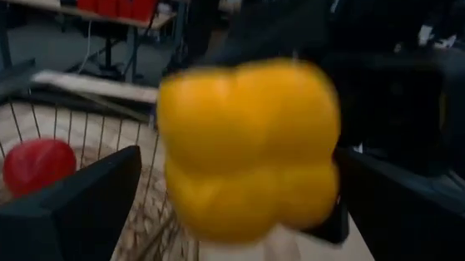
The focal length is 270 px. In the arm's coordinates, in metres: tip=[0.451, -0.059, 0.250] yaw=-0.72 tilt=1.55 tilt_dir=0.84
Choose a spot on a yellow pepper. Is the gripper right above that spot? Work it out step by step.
Yellow pepper: at (249, 116)
Where the gripper would land: (241, 160)
Offset right in the picture ≈ -0.005 m (measured parallel to the ground, though from here the point appears right of the landing spot)
Offset up in the picture ≈ -0.018 m (measured parallel to the ground, though from here the point appears above the landing spot)
Picture right, in the arm's axes = (cos(yaw), sin(yaw)) = (cos(-0.72), sin(-0.72)) = (0.752, -0.659)
Picture up, in the arm's axes = (-sin(yaw), cos(yaw)) = (0.659, 0.752)
Move = offset right × picture right + offset up × picture up = -0.005 × (0.752, -0.659) + (-0.018) × (0.659, 0.752) = (-0.016, -0.010) m
Goal = tip + move = (0.451, -0.059) + (-0.016, -0.010) = (0.435, -0.069) m
Distance to move = √((-0.016)² + (-0.010)²) = 0.019 m
Lined up (within 0.02 m)? 0.019 < 0.02, so yes
